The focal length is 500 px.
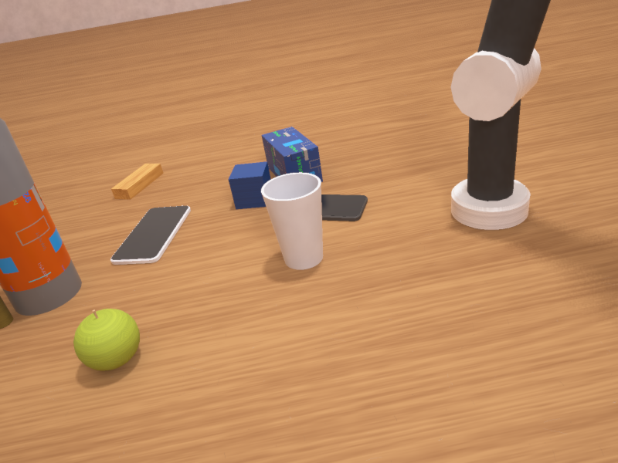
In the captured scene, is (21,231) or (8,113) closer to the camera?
(21,231)

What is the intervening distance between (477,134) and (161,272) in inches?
17.90

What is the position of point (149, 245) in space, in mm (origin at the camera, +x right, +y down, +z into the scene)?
(-236, 21, 735)

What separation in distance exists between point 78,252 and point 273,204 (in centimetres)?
36.5

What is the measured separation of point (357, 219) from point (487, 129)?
21.8 centimetres

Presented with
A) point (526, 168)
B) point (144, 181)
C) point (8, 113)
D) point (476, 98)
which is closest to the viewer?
point (476, 98)

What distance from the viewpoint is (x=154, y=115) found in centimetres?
134.2

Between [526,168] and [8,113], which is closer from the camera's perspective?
[526,168]

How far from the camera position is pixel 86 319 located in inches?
20.51

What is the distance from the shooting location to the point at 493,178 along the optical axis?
0.64 meters

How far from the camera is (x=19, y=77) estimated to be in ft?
6.93

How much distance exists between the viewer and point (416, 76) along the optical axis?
1.31m

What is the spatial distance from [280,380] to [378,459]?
12.7cm

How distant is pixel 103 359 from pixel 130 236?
296mm

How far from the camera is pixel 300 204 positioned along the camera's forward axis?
0.58m

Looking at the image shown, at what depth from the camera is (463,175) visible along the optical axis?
2.625ft

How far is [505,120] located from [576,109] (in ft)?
1.55

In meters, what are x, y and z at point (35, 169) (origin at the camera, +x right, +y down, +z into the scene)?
(-0.611, -0.139, 1.111)

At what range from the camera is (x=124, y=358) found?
51.9 centimetres

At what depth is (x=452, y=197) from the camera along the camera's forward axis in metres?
0.69

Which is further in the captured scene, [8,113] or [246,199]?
[8,113]

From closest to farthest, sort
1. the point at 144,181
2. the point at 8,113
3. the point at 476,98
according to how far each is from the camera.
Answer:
the point at 476,98
the point at 144,181
the point at 8,113

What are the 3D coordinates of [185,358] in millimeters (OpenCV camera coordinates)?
(-134, 137, 536)
